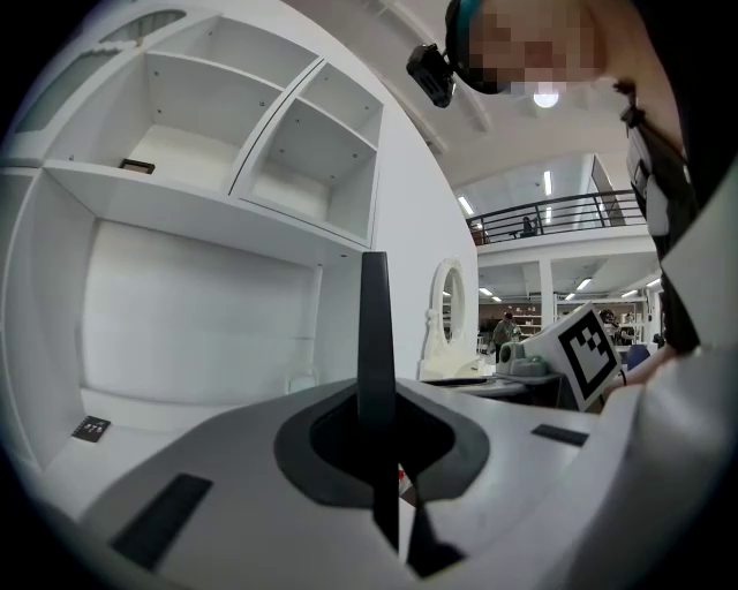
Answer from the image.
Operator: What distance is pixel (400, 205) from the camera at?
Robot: Looks like 0.870 meters.
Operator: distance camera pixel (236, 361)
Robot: 0.382 meters from the camera.
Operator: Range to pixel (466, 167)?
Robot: I'd say 3.506 meters.
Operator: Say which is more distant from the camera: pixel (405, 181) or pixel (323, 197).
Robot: I think pixel (405, 181).
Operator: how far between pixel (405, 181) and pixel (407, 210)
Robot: My estimate is 0.199 meters.
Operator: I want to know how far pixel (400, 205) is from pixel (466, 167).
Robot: My estimate is 4.424 meters.
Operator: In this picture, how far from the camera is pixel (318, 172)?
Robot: Approximately 0.489 meters.
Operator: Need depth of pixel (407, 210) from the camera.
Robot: It's 0.915 meters away.
